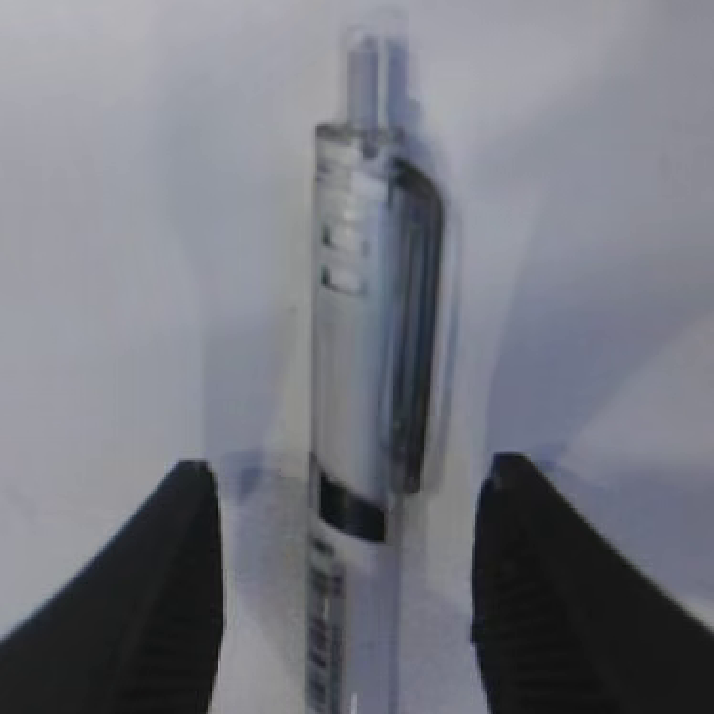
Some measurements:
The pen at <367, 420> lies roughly 0.011 meters from the fingertips.
